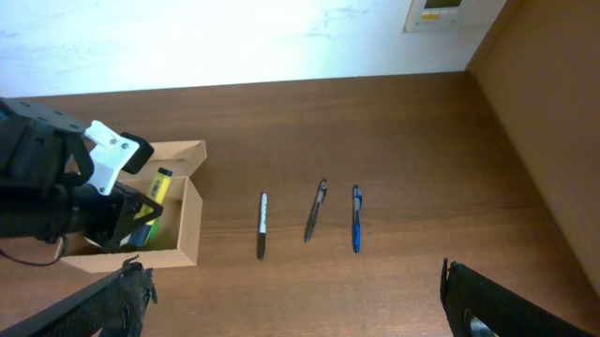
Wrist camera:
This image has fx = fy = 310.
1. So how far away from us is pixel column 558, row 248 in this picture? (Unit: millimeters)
576
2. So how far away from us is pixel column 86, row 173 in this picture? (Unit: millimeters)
304
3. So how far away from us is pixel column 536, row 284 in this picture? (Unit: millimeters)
542
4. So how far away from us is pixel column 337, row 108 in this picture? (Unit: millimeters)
765
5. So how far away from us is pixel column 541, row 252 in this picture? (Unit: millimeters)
572
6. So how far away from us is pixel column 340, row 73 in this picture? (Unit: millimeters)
815
